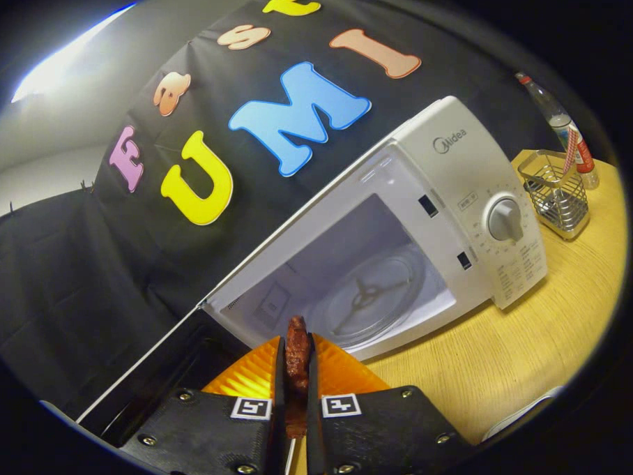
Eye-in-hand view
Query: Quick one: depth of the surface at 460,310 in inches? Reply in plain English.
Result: 8.7 in.
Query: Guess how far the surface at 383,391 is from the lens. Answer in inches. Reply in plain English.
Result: Maybe 2.5 in.
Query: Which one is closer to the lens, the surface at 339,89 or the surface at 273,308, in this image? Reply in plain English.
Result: Going with the surface at 273,308.
